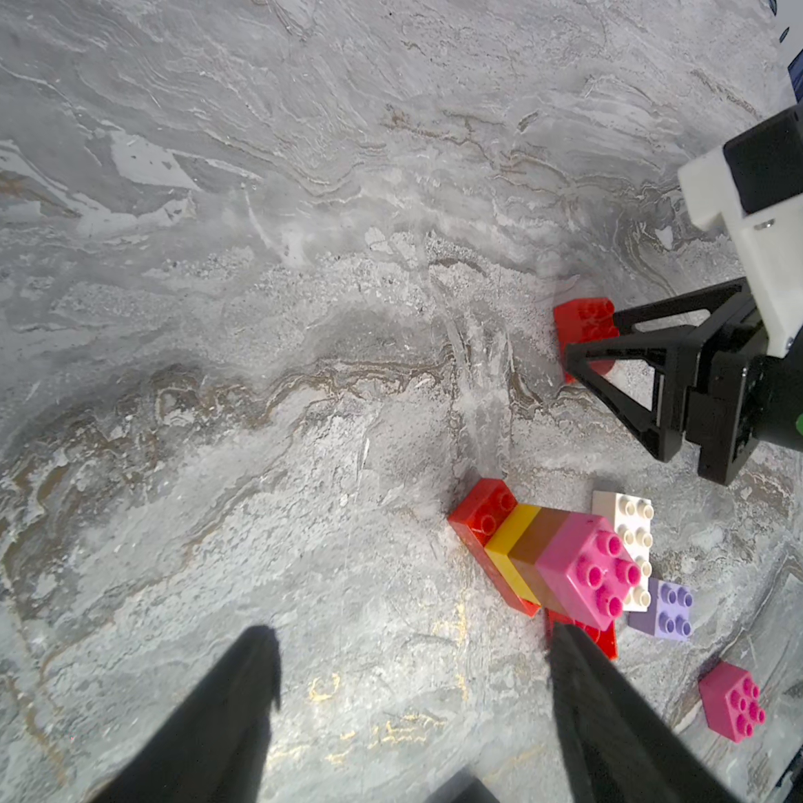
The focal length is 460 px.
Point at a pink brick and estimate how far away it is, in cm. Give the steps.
Position in the image: (731, 693)
Edge pixels: (703, 708), (760, 695)
Span in pixels = √((760 - 703)² + (708 - 695)²) = 58 px
Physical span ≈ 3.9 cm
Distance from the camera = focal length × physical span / span in pixels = 460 × 3.9 / 58 = 30.9 cm
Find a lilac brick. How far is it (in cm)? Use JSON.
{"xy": [662, 621], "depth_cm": 28.5}
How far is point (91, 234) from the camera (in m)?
0.189
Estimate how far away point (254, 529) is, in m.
0.205
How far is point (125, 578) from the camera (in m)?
0.182
